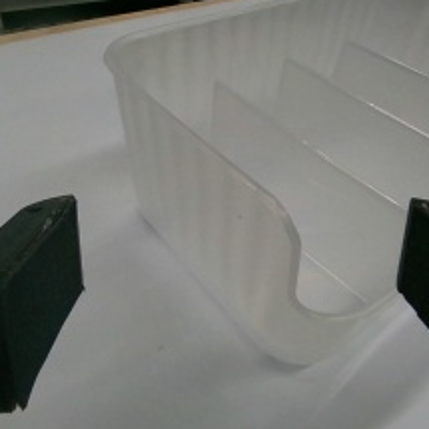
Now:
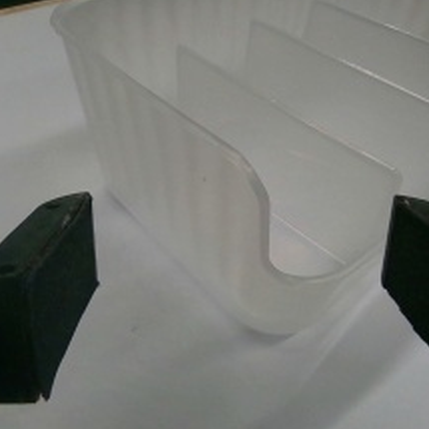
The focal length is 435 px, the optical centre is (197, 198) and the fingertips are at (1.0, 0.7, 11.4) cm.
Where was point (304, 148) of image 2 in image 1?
[331, 189]
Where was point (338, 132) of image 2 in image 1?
[362, 172]
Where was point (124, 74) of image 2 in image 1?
[164, 109]
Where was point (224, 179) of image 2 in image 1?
[258, 218]
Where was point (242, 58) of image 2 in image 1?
[274, 96]
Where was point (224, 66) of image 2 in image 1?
[257, 103]
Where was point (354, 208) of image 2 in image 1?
[377, 249]
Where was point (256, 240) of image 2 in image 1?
[285, 278]
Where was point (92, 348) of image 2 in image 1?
[118, 363]
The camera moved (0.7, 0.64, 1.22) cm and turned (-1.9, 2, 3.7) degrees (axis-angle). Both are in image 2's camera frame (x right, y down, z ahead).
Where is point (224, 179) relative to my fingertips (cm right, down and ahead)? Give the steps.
In image 1: (258, 218)
Lens distortion: small
Corrected for the turn = (258, 218) rotated by (1.9, -2, -3.7) degrees = (243, 200)
Shift in y = 200 - 179 = 21 px
Pixels from centre = 200 - 198 = 2 px
Depth = (focal length * move down - pixels from centre * move ahead) / shift = (435 * 0.64 - 2 * 1.22) / 21 = (278.4 - 2.44) / 21 = 275.96 / 21 = 13.1 cm
Right of the camera = (x - centre x) * depth / focal length = (224 - 197) * 13.1 / 435 = 0.8 cm
Down from the camera = (y - centre y) * depth / focal length = (179 - 198) * 13.1 / 435 = -0.6 cm
Offset = (right, down, depth) - fingertips = (0.8, -0.6, 13.1) - (1.0, 0.7, 11.4) = (-0.2, -1.3, 1.7) cm
Between the fingers? no
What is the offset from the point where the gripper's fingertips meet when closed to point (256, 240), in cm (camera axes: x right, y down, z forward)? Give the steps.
In image 1: (285, 278)
Lens distortion: small
Corrected for the turn = (285, 278) rotated by (1.9, -2, -3.7) degrees = (273, 257)
Shift in x = 273 - 256 = 17 px
Pixels from centre = 273 - 197 = 76 px
Depth = (focal length * move right - pixels from centre * move ahead) / shift = (435 * 0.7 - 76 * 1.22) / 17 = (304.5 - 92.72) / 17 = 211.78 / 17 = 12.5 cm
Right of the camera = (x - centre x) * depth / focal length = (256 - 197) * 12.5 / 435 = 1.7 cm
Down from the camera = (y - centre y) * depth / focal length = (240 - 198) * 12.5 / 435 = 1.2 cm
Offset = (right, down, depth) - fingertips = (1.7, 1.2, 12.5) - (1.0, 0.7, 11.4) = (0.7, 0.5, 1.1) cm
Between the fingers? maybe
